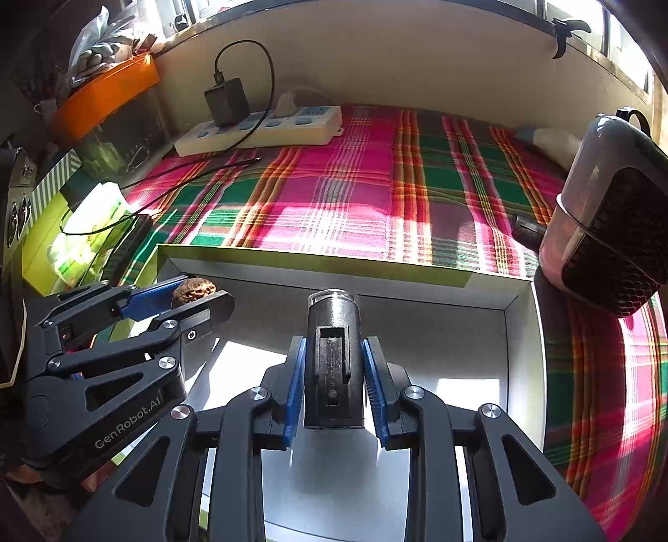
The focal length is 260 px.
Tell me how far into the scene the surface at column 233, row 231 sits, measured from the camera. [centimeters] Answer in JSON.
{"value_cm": 20.2}
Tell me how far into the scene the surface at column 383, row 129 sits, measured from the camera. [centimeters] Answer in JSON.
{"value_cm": 28.1}
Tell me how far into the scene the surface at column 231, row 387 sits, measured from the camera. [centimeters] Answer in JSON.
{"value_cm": 13.1}
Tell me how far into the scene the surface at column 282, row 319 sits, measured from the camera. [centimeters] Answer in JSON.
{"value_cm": 15.1}
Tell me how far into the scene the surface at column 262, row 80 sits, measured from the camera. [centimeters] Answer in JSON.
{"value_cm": 32.0}
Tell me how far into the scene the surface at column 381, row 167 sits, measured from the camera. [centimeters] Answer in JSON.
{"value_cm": 23.1}
